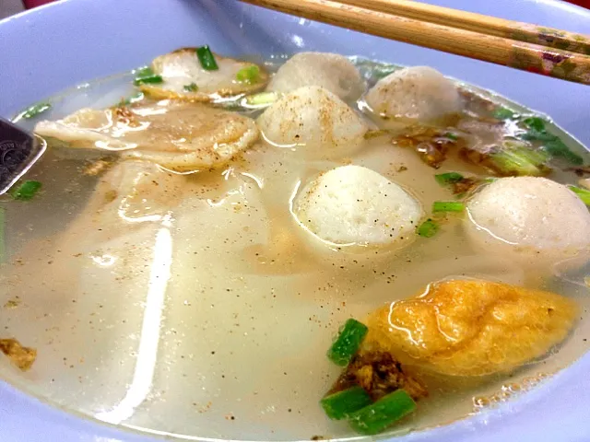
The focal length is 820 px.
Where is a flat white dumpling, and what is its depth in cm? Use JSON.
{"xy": [159, 133], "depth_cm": 23.8}
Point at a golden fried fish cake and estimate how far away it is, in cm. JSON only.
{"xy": [471, 326], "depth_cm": 17.0}
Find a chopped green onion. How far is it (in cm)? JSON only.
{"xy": [382, 412], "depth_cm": 15.8}
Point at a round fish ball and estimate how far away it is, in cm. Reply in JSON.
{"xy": [357, 208], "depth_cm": 19.7}
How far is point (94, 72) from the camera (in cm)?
27.0
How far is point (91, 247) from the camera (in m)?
0.197
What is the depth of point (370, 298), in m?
0.187
